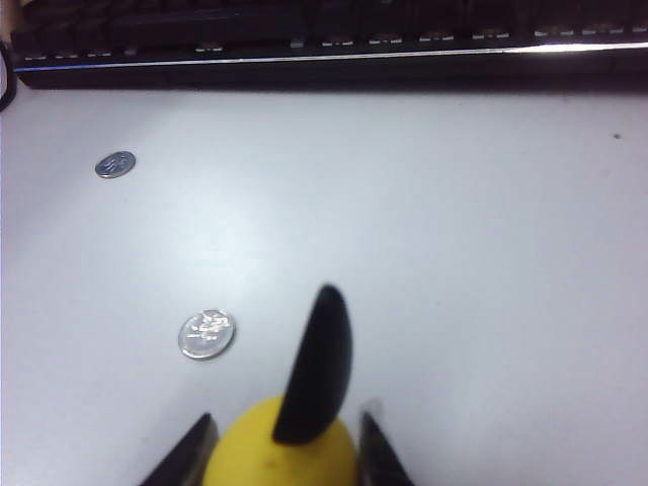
(1) Rotating the image by a full turn, which half holds the coin at pixel (206, 334), left or right?
Solution: left
(2) To bring the black plastic keyboard at pixel (73, 43) to the middle of the view, should the viewport pan left or right?
Solution: left
(3) Which way does the black plastic keyboard at pixel (73, 43) travel if it's shoved inward, toward the photo's middle, right or left?
Solution: right
